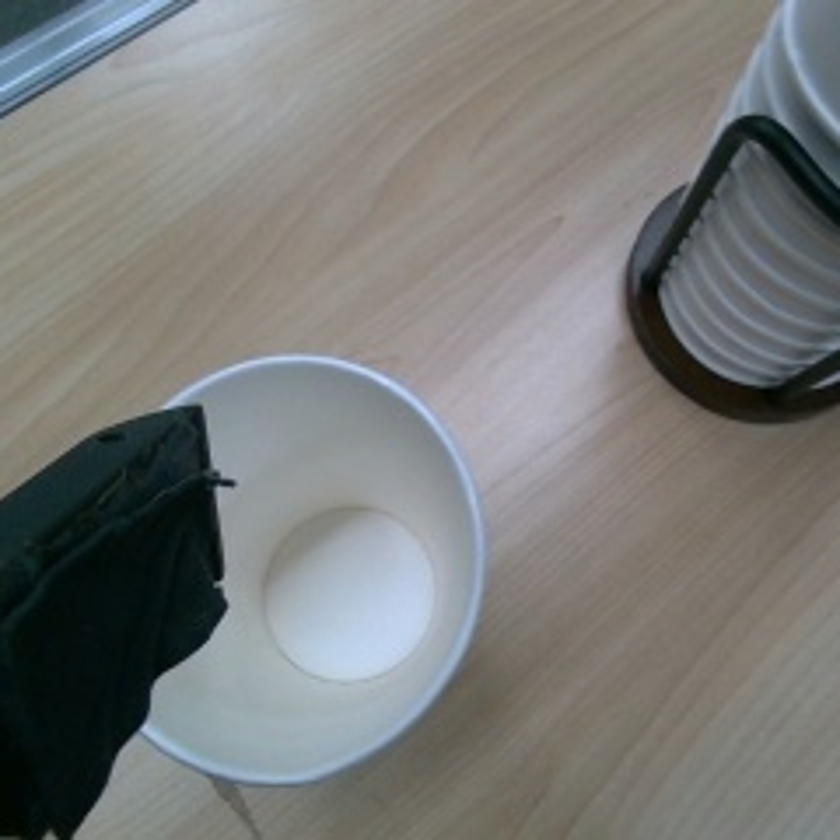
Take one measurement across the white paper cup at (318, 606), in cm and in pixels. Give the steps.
True size ≈ 9.0 cm
Endpoints: (303, 783), (339, 361)
Size in pixels = sqrt((339 - 303)^2 + (783 - 361)^2) = 424 px
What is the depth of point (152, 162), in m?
0.312
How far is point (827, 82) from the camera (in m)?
0.168
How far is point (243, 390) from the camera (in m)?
0.182
